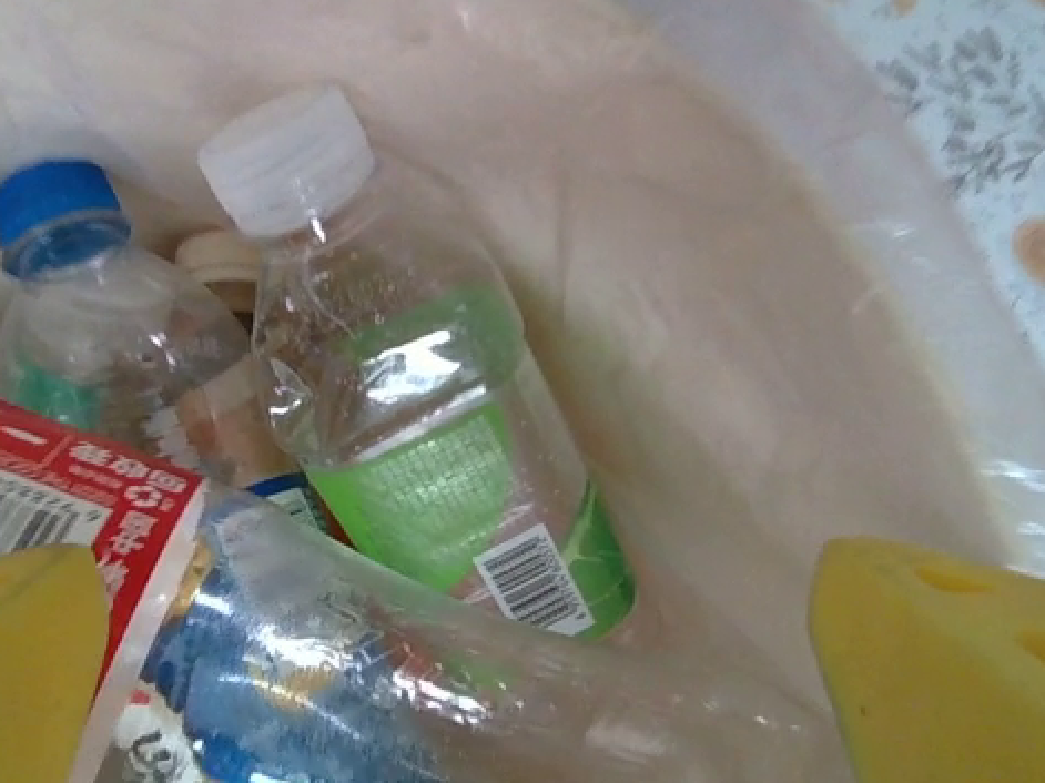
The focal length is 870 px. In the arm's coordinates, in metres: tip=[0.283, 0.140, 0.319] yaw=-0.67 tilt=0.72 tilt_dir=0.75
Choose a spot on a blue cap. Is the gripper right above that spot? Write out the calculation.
Blue cap: at (56, 202)
Where the gripper would land: (365, 517)
Offset right in the image ≈ -0.082 m
Offset up in the image ≈ 0.078 m
Image right, in the arm's axes = (cos(yaw), sin(yaw)) = (cos(-0.67), sin(-0.67)) = (0.784, -0.621)
Image up, in the arm's axes = (-sin(yaw), cos(yaw)) = (0.621, 0.784)
Move = offset right · image right + offset up · image up = -0.082 · (0.784, -0.621) + 0.078 · (0.621, 0.784) = (-0.016, 0.112) m
Goal = tip + move = (0.283, 0.140) + (-0.016, 0.112) = (0.267, 0.252) m
Length of the move = √((-0.016)² + 0.112²) = 0.113 m
Lined up (within 0.02 m)? 0.113 ≥ 0.02, so no
